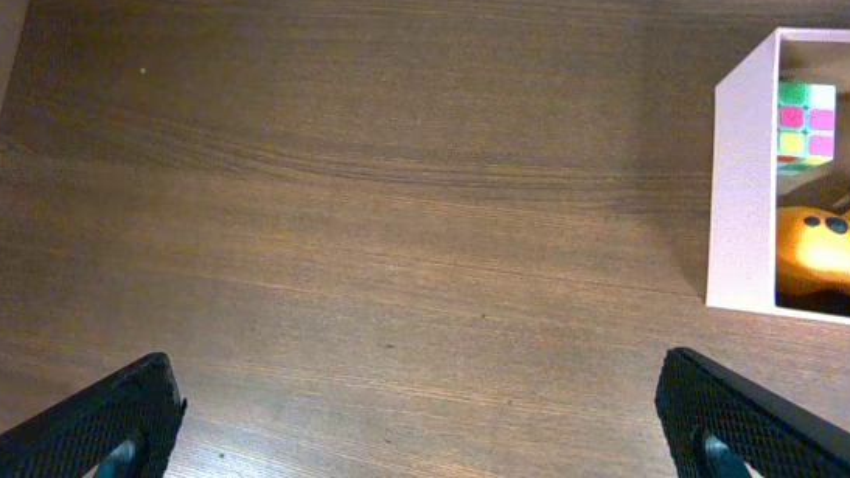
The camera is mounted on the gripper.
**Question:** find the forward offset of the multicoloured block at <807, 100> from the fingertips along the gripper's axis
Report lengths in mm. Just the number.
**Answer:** 285

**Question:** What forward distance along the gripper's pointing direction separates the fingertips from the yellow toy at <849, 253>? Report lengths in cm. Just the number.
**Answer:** 21.1

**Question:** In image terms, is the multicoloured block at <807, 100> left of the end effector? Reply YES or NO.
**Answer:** NO

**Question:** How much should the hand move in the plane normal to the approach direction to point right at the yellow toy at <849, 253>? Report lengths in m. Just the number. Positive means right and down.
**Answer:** 0.281, 0.106

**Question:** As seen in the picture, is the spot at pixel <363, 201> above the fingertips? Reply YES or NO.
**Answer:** YES

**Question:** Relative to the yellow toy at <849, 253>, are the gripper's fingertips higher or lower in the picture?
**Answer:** lower

